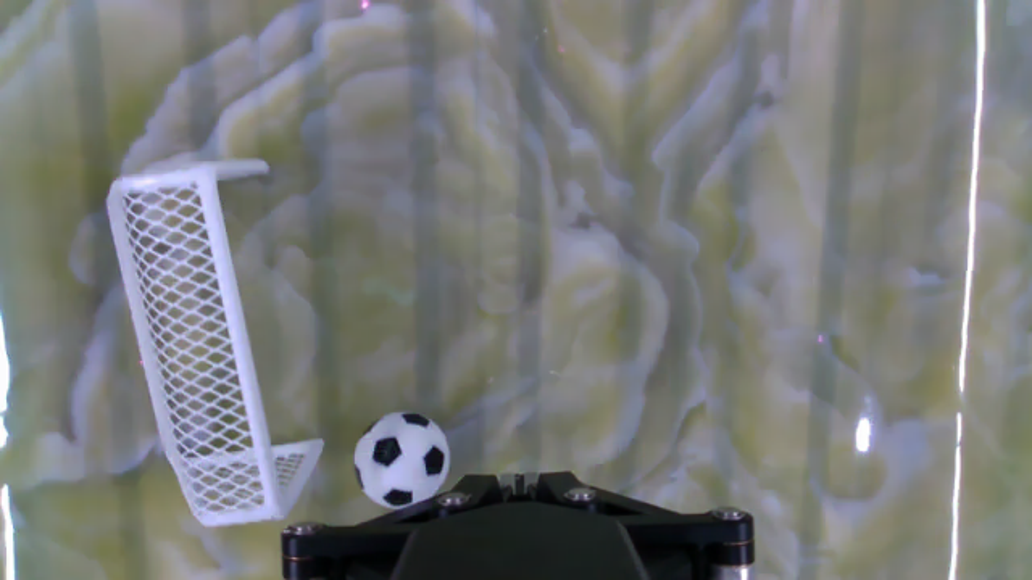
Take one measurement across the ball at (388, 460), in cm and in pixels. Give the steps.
True size ≈ 3.4 cm
Opposite edges: (355, 460), (449, 460)
Size in pixels = 449 - 355 = 94 px
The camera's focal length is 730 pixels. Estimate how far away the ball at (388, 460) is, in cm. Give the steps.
Distance = focal length * true size / size in pixels = 730 * 3.4 / 94 = 26.4 cm
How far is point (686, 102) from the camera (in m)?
0.27
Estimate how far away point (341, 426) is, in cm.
28.9
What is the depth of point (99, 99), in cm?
26.9
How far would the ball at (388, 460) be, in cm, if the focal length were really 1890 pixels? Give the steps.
Distance = focal length * true size / size in pixels = 1890 * 3.4 / 94 = 68.4 cm
